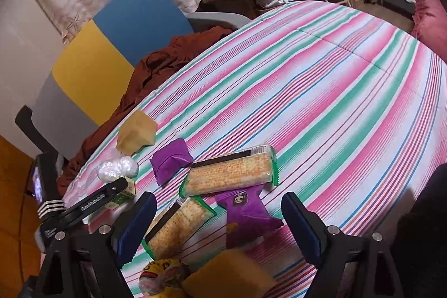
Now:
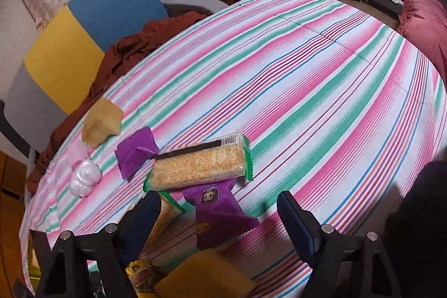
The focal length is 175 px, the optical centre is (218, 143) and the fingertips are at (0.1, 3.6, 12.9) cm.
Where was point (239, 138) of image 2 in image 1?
[266, 148]
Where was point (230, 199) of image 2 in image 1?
[258, 202]
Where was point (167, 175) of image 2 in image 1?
[202, 181]
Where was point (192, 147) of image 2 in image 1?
[224, 156]
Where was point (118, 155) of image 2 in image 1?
[154, 163]
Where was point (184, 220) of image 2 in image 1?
[215, 222]
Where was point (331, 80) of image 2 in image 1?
[350, 91]
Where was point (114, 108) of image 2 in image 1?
[148, 120]
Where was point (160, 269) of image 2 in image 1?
[189, 267]
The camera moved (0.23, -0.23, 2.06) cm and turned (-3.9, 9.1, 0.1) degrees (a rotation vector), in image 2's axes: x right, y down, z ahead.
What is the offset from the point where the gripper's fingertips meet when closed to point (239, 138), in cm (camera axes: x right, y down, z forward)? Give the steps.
Same point in image 1: (266, 148)
Lens distortion: small
Without the rotation = (266, 148) rotated by (3.9, -9.1, -0.1) degrees = (237, 136)
Shift in x = 237 − 239 = -2 px, too small to triangulate
Depth by eye ≈ 17.2 cm
Right of the camera = (x − centre x) × depth / focal length = (239 − 218) × 17.2 / 175 = 2.1 cm
Down from the camera = (y − centre y) × depth / focal length = (138 − 143) × 17.2 / 175 = -0.5 cm
Offset = (right, down, depth) − fingertips = (2.1, -0.5, 17.2) − (0.1, 3.6, 12.9) = (2.0, -4.1, 4.3) cm
Between the fingers? no
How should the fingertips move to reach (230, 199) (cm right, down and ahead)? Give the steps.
Same point in image 1: (258, 202)
Lens distortion: too large to triangulate
Depth by eye ≈ 14.1 cm
Right of the camera ≈ 1.0 cm
Down from the camera ≈ 4.7 cm
Offset = (right, down, depth) − fingertips = (1.0, 4.7, 14.1) − (0.1, 3.6, 12.9) = (0.9, 1.1, 1.2) cm
Between the fingers? maybe
